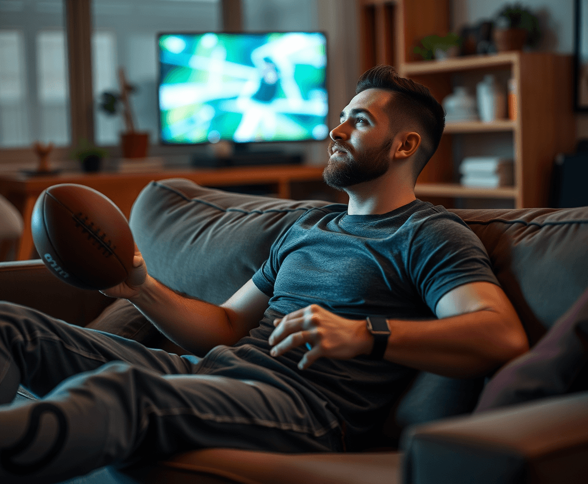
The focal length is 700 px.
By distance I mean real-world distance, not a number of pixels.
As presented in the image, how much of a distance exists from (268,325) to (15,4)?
3517 mm

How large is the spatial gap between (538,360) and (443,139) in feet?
10.2

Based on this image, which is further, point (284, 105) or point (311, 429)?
point (284, 105)

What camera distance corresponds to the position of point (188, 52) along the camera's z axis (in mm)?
4086

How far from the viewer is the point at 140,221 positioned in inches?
82.0

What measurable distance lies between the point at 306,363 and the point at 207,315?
0.49m

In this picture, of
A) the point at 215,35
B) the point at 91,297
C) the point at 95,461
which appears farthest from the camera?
the point at 215,35

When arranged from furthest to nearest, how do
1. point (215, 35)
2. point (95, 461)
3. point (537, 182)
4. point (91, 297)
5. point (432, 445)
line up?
1. point (215, 35)
2. point (537, 182)
3. point (91, 297)
4. point (95, 461)
5. point (432, 445)

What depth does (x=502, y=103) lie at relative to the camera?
3.57 metres

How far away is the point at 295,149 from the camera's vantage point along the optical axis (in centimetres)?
486

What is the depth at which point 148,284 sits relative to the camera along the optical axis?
5.04 ft

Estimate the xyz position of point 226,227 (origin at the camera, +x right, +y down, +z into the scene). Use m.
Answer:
(-0.18, -0.04, 1.84)

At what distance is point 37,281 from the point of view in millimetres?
1921

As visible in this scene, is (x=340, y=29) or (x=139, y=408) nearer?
(x=139, y=408)

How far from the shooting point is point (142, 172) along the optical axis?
401 centimetres

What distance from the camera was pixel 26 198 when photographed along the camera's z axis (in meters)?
3.59

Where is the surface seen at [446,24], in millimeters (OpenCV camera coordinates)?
(886, -1266, 4059)

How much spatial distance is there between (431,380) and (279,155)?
322cm

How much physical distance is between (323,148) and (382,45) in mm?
769

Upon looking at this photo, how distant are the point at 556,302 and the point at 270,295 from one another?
639 mm

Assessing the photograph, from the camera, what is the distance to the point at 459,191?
144 inches

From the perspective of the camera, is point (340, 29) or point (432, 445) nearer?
point (432, 445)

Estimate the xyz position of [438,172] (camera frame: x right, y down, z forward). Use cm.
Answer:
(83, -40, 403)
